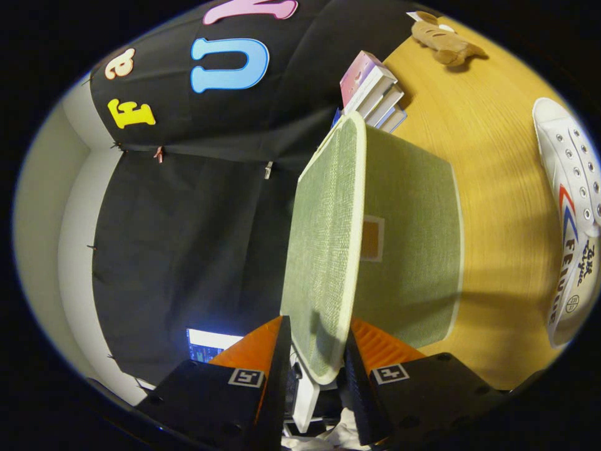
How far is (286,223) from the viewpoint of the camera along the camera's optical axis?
109.9 centimetres

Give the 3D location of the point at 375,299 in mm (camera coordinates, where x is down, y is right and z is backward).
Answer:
(71, 62, -153)

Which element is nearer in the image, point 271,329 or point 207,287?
point 271,329

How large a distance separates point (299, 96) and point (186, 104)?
0.509 m

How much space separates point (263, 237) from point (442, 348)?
3.243 feet

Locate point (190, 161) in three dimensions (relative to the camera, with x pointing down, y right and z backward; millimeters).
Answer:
(-445, -671, -1069)

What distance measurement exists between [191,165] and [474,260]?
1.326 meters

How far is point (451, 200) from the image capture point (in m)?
0.199

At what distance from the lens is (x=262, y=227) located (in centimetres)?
108.6

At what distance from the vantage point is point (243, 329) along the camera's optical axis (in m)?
0.965

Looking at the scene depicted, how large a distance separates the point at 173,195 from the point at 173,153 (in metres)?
0.327

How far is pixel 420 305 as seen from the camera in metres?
0.162

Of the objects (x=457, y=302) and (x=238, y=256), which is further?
(x=238, y=256)

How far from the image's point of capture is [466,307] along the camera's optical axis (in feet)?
0.531

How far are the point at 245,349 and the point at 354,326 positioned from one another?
0.069 meters

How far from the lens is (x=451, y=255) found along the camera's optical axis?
0.183 meters

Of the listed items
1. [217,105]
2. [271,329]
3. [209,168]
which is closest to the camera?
[271,329]

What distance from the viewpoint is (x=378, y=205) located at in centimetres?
16.8

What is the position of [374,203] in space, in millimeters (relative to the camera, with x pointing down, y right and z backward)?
(-22, 63, -168)

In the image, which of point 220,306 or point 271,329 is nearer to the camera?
point 271,329

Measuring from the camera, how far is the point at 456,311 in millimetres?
173

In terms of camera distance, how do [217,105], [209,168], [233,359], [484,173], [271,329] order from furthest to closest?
[209,168], [217,105], [484,173], [271,329], [233,359]

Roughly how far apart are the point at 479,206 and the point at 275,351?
0.262 metres
